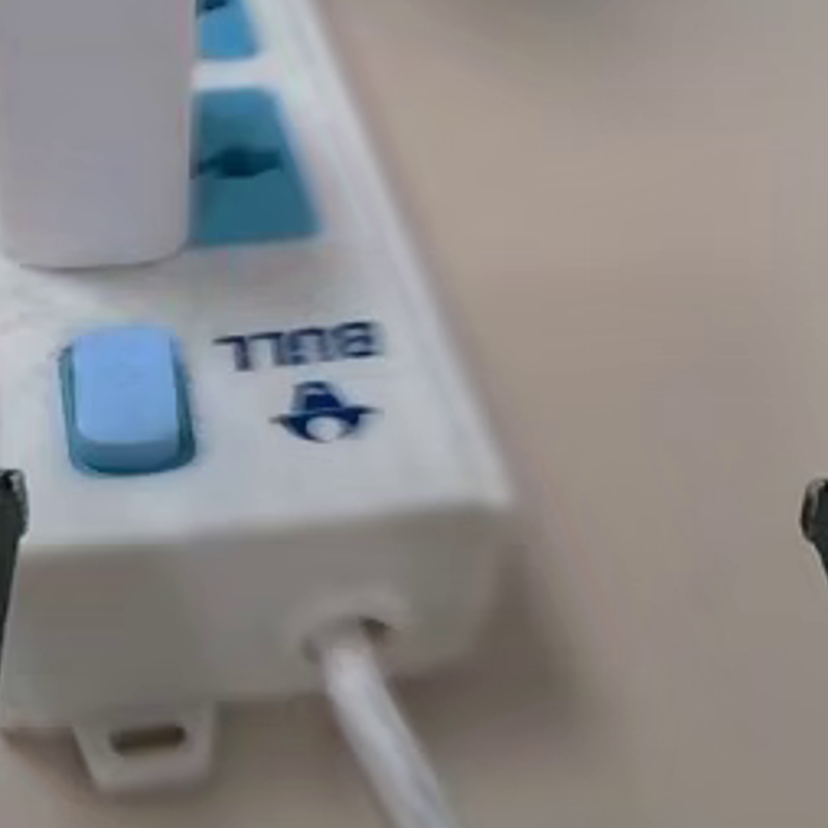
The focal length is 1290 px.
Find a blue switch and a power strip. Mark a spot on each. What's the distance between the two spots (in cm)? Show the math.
Blue switch: at (118, 373), depth ~ 14.2 cm
Power strip: at (327, 493), depth ~ 13.8 cm
Offset across the image ~ 2.6 cm
Depth offset = 14.2 - 13.8 = 0.4 cm
Straight-line distance = sqrt(offset across the image**2 + depth offset**2) = sqrt(2.6**2 + 0.4**2) = 2.6 cm
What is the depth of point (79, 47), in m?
0.140
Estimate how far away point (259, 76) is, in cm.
19.6
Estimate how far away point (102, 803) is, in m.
0.152
